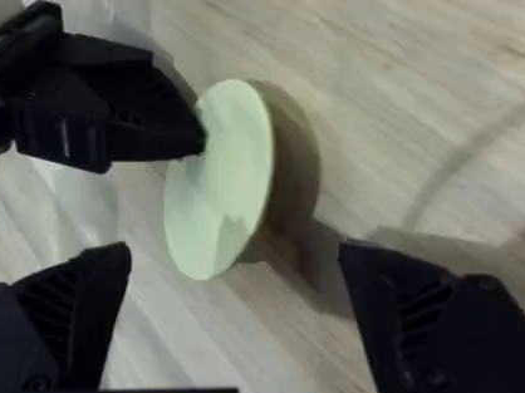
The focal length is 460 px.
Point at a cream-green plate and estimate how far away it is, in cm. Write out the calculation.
Pixel: (216, 181)
Opposite edges: (199, 279), (238, 80)
Size in pixels = sqrt((238 - 199)^2 + (279 - 80)^2) = 203 px
Real size: about 11.3 cm
Distance from the camera = focal length * real size / size in pixels = 460 * 11.3 / 203 = 25.6 cm
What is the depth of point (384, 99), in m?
0.213
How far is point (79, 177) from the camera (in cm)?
41.1
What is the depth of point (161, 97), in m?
0.278
